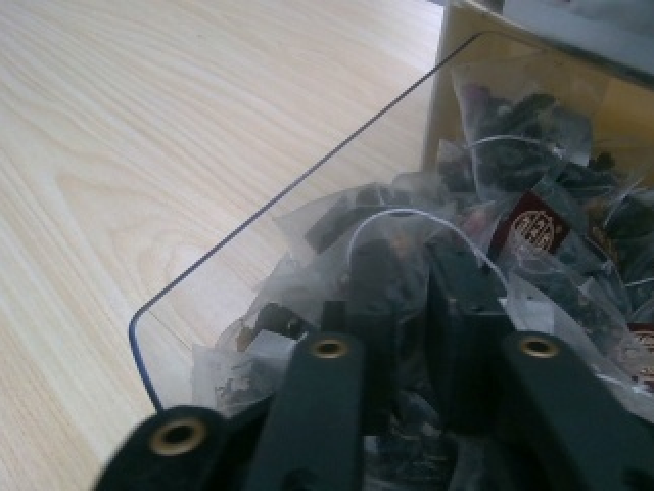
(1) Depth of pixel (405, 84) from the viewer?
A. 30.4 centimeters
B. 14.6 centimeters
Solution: A
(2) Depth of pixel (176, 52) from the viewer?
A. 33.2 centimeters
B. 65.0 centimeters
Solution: A
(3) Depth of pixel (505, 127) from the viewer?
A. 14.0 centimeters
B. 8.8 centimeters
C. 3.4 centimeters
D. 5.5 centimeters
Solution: A
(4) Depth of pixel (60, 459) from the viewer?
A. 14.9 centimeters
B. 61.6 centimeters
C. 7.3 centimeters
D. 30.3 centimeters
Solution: A
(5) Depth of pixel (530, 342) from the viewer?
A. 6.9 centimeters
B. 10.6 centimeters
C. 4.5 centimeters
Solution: A
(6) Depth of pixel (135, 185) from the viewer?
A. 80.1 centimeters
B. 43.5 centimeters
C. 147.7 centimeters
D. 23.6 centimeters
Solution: D
